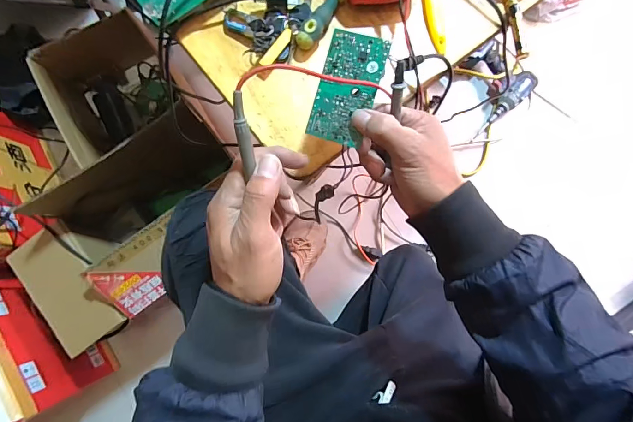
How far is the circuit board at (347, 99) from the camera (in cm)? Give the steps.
Edges: (363, 34), (333, 142)
Physical span ≈ 10.4 cm
Apparent span = sqrt((363 - 333)^2 + (142 - 34)^2) = 112 px
Focal length ≈ 350 px
Depth = focal length * physical span / apparent span = 350 * 10.4 / 112 = 32.5 cm
